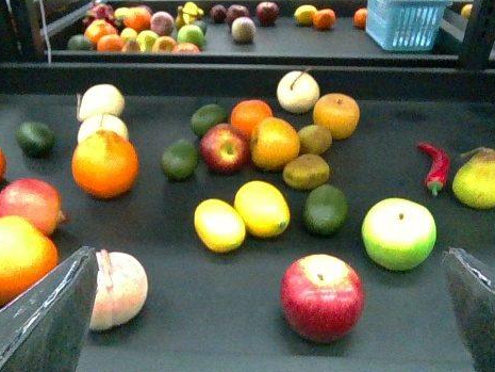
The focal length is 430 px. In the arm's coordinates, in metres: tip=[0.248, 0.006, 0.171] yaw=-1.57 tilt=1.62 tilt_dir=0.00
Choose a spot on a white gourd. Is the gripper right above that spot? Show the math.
White gourd: pixel (118, 289)
Spot straight below the gripper: below the picture
Gap right in the picture ≈ -0.129 m
Gap up in the picture ≈ 0.242 m
Picture right, in the arm's axes = (cos(yaw), sin(yaw)) = (cos(-1.57), sin(-1.57)) = (0.001, -1.000)
Picture up, in the arm's axes = (-sin(yaw), cos(yaw)) = (1.000, 0.001)
Move = gap right × picture right + gap up × picture up = -0.129 × (0.001, -1.000) + 0.242 × (1.000, 0.001) = (0.242, 0.129) m
New position = tip + move = (0.248, 0.006) + (0.242, 0.129) = (0.490, 0.135) m
Length of the move = √(0.242² + 0.129²) = 0.274 m
Lined up (within 0.02 m)? 0.274 ≥ 0.02, so no
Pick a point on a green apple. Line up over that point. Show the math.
Green apple: pixel (399, 232)
Spot straight below the gripper: below the picture
Gap right in the picture ≈ 0.183 m
Gap up in the picture ≈ 0.332 m
Picture right, in the arm's axes = (cos(yaw), sin(yaw)) = (cos(-1.57), sin(-1.57)) = (0.001, -1.000)
Picture up, in the arm's axes = (-sin(yaw), cos(yaw)) = (1.000, 0.001)
Move = gap right × picture right + gap up × picture up = 0.183 × (0.001, -1.000) + 0.332 × (1.000, 0.001) = (0.332, -0.183) m
New position = tip + move = (0.248, 0.006) + (0.332, -0.183) = (0.580, -0.177) m
Length of the move = √(0.332² + (-0.183)²) = 0.379 m
Lined up before moving (within 0.02 m)? 0.379 ≥ 0.02, so no
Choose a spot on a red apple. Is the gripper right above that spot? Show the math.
Red apple: pixel (320, 297)
Spot straight below the gripper: below the picture
Gap right in the picture ≈ 0.070 m
Gap up in the picture ≈ 0.226 m
Picture right, in the arm's axes = (cos(yaw), sin(yaw)) = (cos(-1.57), sin(-1.57)) = (0.001, -1.000)
Picture up, in the arm's axes = (-sin(yaw), cos(yaw)) = (1.000, 0.001)
Move = gap right × picture right + gap up × picture up = 0.070 × (0.001, -1.000) + 0.226 × (1.000, 0.001) = (0.226, -0.070) m
New position = tip + move = (0.248, 0.006) + (0.226, -0.070) = (0.474, -0.064) m
Length of the move = √(0.226² + (-0.070)²) = 0.237 m
Lined up (within 0.02 m)? 0.237 ≥ 0.02, so no
